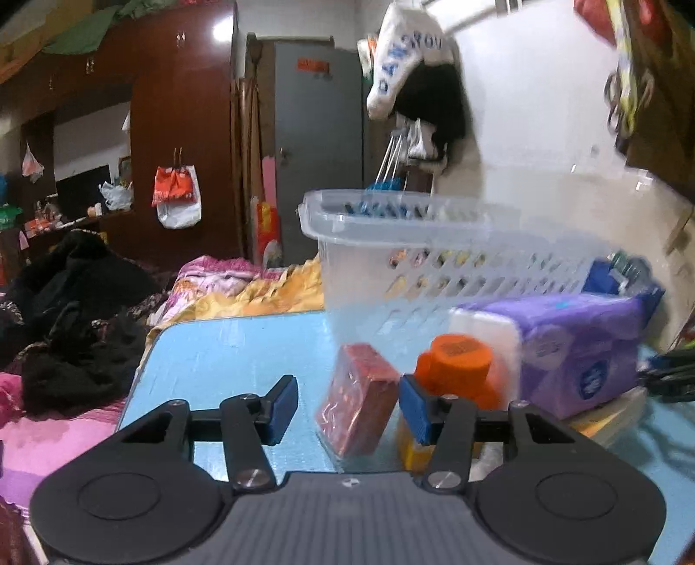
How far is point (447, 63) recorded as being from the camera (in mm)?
1118

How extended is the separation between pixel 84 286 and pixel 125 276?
200mm

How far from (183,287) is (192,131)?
1.492 metres

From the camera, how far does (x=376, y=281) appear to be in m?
0.223

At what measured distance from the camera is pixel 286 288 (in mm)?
1145

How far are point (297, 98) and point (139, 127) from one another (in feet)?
4.131

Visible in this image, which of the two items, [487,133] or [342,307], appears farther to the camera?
[487,133]

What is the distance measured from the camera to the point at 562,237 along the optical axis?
0.719ft

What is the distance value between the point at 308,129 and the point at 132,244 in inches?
64.85

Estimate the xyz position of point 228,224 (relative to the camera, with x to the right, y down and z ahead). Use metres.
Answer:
(-0.862, -0.611, 2.188)

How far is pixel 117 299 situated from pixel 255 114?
79.98 inches

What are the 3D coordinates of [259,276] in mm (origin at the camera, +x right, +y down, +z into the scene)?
(-332, -123, 1204)

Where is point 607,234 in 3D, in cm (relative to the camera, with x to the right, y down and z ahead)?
(74.9, -21.4, 69.1)

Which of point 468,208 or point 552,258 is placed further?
point 468,208

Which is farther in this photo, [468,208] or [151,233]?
[151,233]

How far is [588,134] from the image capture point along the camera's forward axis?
65.9cm

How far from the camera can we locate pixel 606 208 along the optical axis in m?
0.674

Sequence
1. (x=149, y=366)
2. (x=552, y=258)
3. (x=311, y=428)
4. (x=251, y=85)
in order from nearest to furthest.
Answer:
(x=311, y=428)
(x=552, y=258)
(x=149, y=366)
(x=251, y=85)

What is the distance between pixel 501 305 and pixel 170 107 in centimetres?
247.1

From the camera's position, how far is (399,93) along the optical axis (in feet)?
3.504

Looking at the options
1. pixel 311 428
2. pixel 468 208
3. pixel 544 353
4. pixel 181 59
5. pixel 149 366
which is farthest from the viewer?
pixel 181 59

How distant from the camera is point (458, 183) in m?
1.386

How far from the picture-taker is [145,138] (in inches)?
68.40
